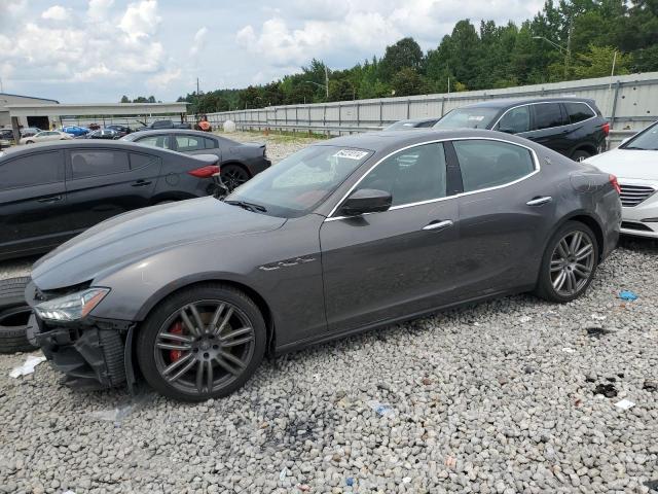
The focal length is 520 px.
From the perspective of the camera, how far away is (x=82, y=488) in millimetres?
2596

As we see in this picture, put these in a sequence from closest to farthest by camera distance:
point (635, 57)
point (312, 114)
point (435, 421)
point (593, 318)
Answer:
point (435, 421), point (593, 318), point (312, 114), point (635, 57)

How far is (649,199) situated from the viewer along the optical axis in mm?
5762

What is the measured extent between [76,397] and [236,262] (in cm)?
141

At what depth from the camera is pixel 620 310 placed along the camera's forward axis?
14.5 feet

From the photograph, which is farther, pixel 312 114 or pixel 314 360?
pixel 312 114

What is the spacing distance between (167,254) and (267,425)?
1171 millimetres

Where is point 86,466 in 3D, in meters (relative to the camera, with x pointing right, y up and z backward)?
(-1.28, -1.16, -2.75)

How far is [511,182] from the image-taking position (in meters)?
4.27

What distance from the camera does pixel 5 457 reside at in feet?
9.27

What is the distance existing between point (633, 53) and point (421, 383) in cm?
7020

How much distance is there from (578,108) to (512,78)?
7210 cm

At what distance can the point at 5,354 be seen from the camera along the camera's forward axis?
4.06 metres

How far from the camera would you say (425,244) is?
376cm

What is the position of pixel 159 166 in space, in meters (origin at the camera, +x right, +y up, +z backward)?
(-2.20, 1.05, -6.77)

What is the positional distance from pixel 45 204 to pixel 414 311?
4.58 meters

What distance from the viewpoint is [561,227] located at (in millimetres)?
4461

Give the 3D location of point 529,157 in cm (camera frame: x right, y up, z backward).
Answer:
(173, 76, -448)

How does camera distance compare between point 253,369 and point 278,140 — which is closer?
point 253,369

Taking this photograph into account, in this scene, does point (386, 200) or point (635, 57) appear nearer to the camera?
point (386, 200)

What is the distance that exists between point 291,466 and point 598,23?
79.8 meters

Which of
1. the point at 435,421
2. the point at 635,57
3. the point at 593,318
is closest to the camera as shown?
the point at 435,421

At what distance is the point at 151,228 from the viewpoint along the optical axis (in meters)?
3.60
